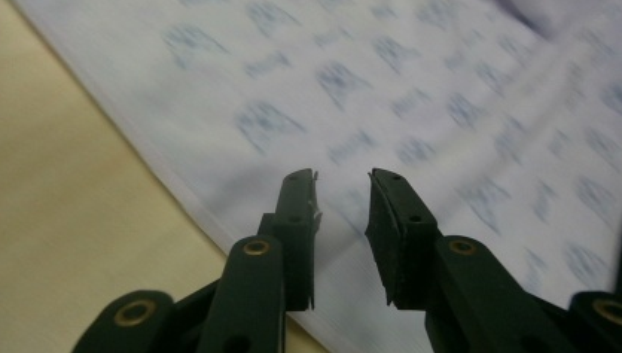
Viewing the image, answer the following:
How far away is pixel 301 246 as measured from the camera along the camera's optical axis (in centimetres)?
7.7

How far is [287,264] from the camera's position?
0.253ft

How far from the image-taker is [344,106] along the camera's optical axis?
190 millimetres

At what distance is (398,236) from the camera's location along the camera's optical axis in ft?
0.25

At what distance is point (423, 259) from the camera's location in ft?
0.25

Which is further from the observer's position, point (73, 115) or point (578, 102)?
point (578, 102)

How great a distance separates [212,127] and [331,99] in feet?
0.23

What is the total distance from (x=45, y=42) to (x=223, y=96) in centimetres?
8.6

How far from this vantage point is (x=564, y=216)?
196 millimetres

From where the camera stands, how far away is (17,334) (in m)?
0.10

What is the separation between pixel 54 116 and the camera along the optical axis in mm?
139

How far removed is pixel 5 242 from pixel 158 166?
2.24 inches

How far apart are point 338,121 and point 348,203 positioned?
0.05m

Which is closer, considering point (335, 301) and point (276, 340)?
point (276, 340)

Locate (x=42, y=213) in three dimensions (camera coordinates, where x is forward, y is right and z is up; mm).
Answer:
(121, -101, -14)

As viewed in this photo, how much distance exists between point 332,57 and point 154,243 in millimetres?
150

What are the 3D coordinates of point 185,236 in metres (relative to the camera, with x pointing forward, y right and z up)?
(0.133, -0.052, -0.024)

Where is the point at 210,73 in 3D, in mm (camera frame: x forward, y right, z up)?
(172, -54, 55)

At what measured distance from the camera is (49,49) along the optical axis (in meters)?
0.15

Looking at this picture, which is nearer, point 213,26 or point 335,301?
point 335,301

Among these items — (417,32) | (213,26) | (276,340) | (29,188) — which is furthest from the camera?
(417,32)

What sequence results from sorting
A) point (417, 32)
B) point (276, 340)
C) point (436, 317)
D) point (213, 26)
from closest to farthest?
point (276, 340) < point (436, 317) < point (213, 26) < point (417, 32)

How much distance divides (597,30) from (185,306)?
43.6 centimetres
